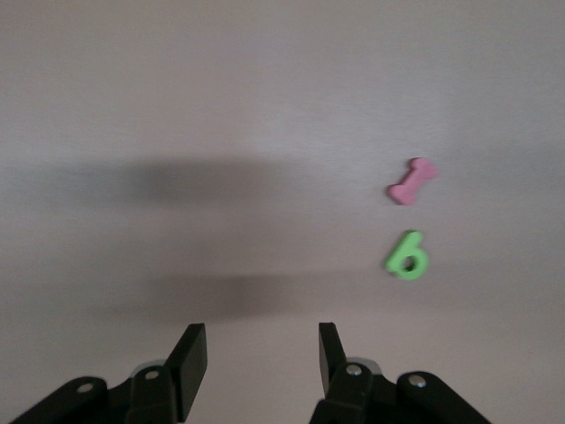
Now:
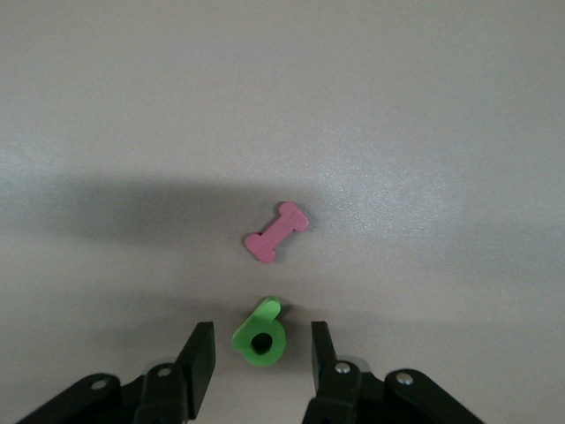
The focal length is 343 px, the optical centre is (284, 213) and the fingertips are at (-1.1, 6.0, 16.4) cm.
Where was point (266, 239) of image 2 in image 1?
[405, 188]
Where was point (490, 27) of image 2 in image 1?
out of view
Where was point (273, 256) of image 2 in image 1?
[412, 200]
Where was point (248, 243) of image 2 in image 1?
[390, 192]
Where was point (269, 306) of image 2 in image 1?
[413, 236]
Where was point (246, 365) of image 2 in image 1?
[396, 281]
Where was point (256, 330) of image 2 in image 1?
[403, 255]
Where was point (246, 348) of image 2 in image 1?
[397, 268]
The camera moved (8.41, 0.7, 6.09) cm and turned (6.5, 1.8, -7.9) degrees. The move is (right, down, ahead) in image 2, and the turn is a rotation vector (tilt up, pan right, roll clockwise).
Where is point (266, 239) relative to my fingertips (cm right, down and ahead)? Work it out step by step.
Same point in image 1: (405, 188)
Lens distortion: small
Without the rotation = (405, 188) rotated by (-6.5, -1.8, 7.9) degrees = (393, 243)
Parallax in x = 393 - 266 = 127 px
Pixels from centre = 393 - 284 = 109 px
Depth = (focal length * move right - pixels from centre * move ahead) / parallax = (343 * 8.41 - 109 * 6.09) / 127 = (2884.63 - 663.81) / 127 = 2220.82 / 127 = 17.5 cm
Right of the camera = (x - centre x) * depth / focal length = (266 - 284) * 17.5 / 343 = -0.9 cm
Down from the camera = (y - centre y) * depth / focal length = (239 - 213) * 17.5 / 343 = 1.3 cm
Offset = (right, down, depth) - fingertips = (-0.9, 1.3, 17.5) - (-1.1, 6.0, 16.4) = (0.2, -4.7, 1.1) cm
Would closing now pinch that exact spot? no
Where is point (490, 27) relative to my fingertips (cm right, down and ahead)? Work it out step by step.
Same point in image 1: out of view, so can't triangulate
Depth ≈ 17.9 cm
Right of the camera ≈ 10.9 cm
Down from the camera ≈ -9.8 cm
Offset = (right, down, depth) - fingertips = (10.9, -9.8, 17.9) - (-1.1, 6.0, 16.4) = (12.0, -15.8, 1.5) cm
Would closing now pinch that exact spot? no
